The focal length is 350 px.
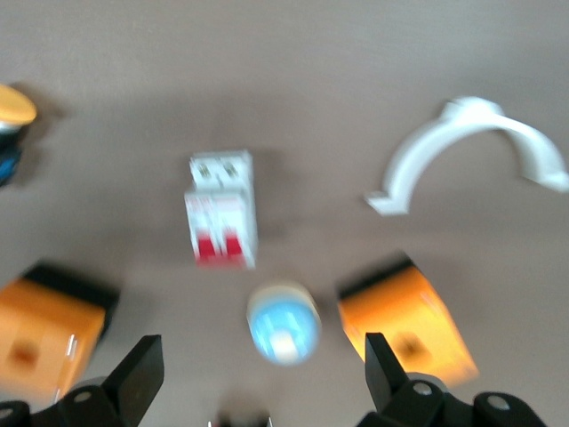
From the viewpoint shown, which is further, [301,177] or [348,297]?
[348,297]

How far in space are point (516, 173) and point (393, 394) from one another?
0.243 m

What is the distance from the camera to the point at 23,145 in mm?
267

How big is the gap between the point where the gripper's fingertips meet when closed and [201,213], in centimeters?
9.2

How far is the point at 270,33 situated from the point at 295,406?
1.195ft

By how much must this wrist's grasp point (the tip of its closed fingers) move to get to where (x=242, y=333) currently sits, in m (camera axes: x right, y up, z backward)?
(-0.033, -0.056, -0.173)

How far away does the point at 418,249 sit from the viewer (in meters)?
0.302

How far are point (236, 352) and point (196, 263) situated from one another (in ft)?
0.351

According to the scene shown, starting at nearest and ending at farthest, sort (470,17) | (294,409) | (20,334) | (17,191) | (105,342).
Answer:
(470,17)
(20,334)
(17,191)
(105,342)
(294,409)

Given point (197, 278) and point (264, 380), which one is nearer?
point (197, 278)

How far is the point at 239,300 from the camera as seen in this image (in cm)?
32.2

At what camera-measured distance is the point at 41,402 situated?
1.165 feet

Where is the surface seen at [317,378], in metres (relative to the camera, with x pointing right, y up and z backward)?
(0.033, -0.172, -0.360)

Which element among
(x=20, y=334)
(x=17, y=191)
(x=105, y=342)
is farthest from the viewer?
(x=105, y=342)

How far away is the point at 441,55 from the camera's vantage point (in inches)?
9.56

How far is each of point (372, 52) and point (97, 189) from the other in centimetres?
23.9

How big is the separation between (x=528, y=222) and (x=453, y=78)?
5.66 inches

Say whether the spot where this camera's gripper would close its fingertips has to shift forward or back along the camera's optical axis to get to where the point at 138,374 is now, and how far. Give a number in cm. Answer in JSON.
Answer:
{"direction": "back", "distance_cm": 3.9}

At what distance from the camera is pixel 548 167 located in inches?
10.28

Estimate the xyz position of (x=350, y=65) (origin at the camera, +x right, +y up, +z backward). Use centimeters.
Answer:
(4.6, 10.7, -24.5)

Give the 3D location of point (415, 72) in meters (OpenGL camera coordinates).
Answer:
(0.093, 0.103, -0.247)

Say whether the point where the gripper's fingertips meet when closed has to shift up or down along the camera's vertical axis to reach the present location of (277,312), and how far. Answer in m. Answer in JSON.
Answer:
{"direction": "down", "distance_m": 0.022}

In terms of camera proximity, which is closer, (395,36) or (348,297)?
(395,36)

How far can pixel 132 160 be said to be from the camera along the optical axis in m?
0.271

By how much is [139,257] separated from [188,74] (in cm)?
16.2

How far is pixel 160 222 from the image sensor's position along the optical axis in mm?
292

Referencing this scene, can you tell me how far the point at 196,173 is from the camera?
0.230m
